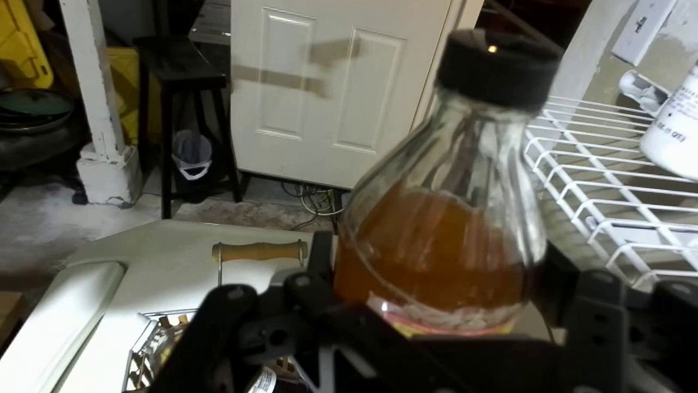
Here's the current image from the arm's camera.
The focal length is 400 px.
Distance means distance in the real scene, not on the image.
The estimated distance from the point at (94, 247) to the point at (430, 133) is 686 millimetres.
The distance between the lens and the point at (657, 343) is 114 millimetres.
Seen from the camera, the point at (320, 22) lies at a depth of 1553 millimetres.
